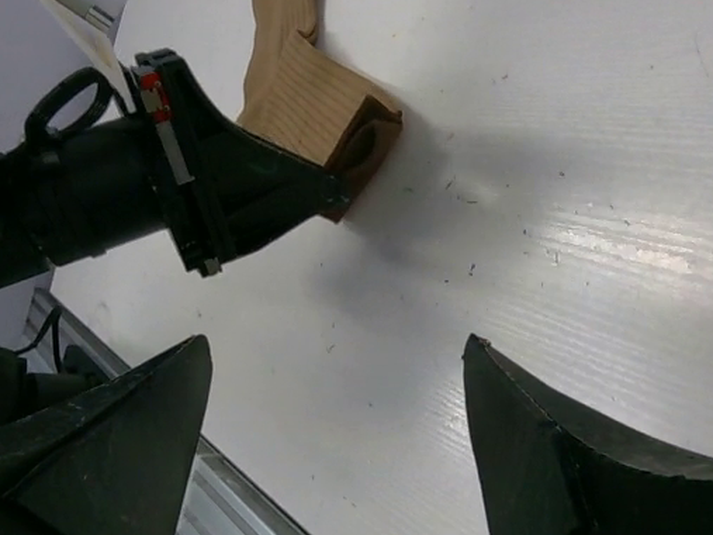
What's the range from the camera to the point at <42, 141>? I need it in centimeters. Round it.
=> 24
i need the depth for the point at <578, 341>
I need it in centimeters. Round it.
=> 24
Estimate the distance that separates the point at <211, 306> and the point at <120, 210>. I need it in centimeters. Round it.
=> 22
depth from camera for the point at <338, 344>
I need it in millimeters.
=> 343
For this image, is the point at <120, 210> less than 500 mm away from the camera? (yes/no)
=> yes
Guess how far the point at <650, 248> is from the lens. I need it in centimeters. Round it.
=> 23
